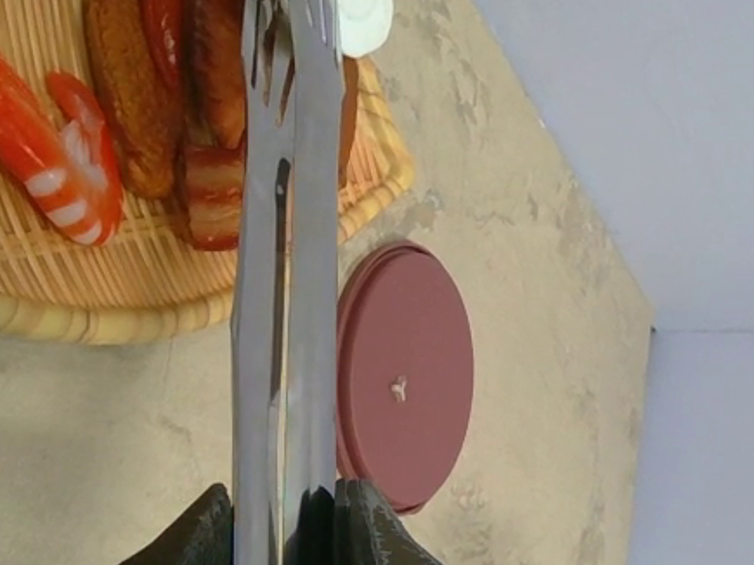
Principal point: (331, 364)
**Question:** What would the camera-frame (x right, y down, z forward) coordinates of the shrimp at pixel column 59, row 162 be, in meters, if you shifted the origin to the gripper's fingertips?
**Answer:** (-0.065, -0.078, 0.048)

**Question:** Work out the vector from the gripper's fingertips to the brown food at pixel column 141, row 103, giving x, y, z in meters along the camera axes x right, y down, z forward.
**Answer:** (-0.052, -0.105, 0.081)

